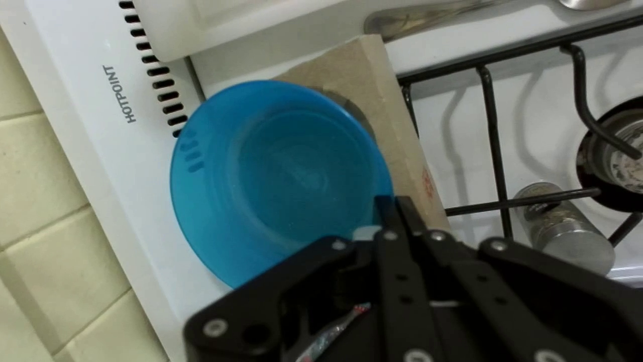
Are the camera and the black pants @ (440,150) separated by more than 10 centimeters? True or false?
No black pants in view.
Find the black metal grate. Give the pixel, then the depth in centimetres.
(495,150), 28 centimeters
